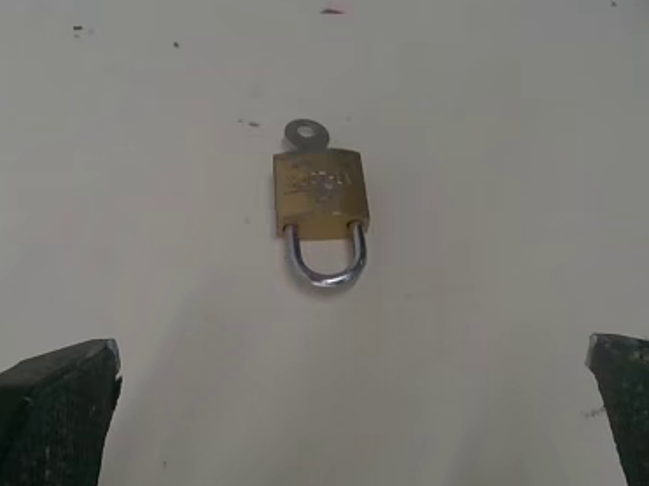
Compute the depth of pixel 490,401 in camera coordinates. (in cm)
14.3 cm.
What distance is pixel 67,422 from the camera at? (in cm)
8.0 cm.
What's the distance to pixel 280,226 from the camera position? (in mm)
170 mm.
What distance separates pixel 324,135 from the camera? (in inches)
7.5 in.
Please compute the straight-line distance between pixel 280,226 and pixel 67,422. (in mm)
96 mm.
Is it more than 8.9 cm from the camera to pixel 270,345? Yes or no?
Yes.
